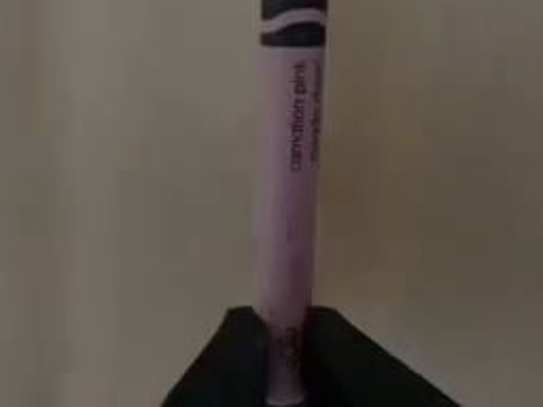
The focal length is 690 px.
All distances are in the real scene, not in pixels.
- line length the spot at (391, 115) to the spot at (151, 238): 5.0 centimetres.
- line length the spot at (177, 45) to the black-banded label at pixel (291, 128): 4.1 centimetres.
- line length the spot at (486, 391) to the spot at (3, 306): 9.8 centimetres.
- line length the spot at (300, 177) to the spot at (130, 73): 4.7 centimetres.
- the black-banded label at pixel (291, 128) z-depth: 9.3 centimetres.
